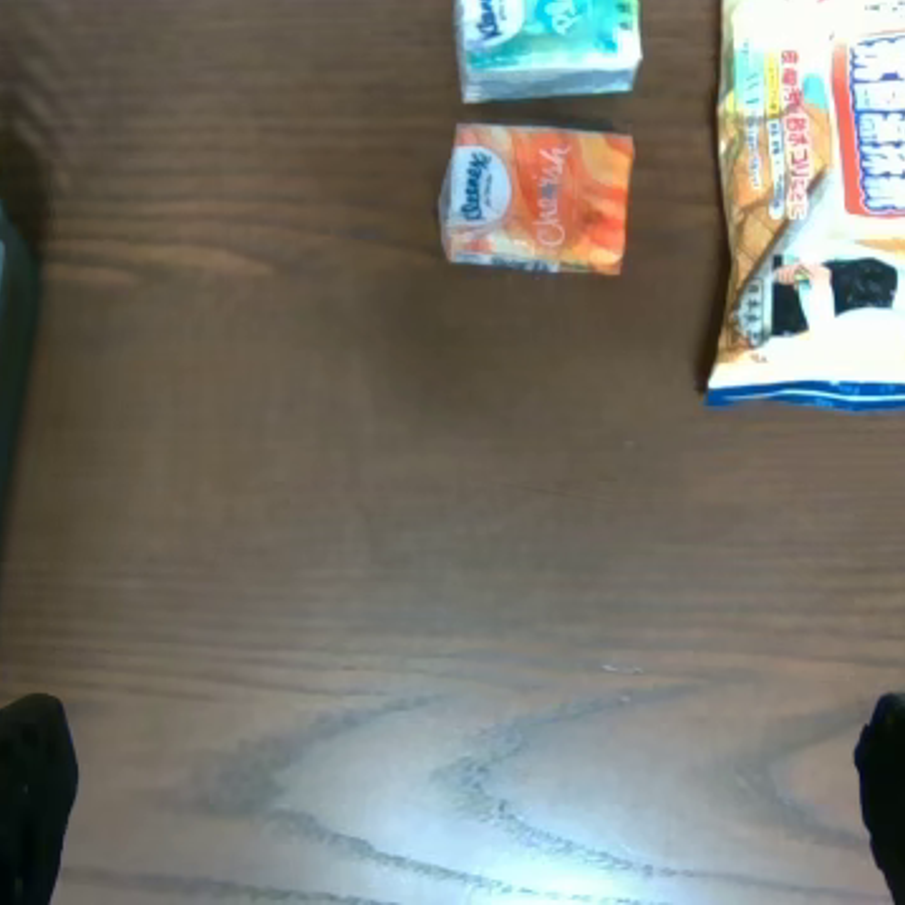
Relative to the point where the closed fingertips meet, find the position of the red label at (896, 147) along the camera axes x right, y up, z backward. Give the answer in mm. (171, 152, -219)
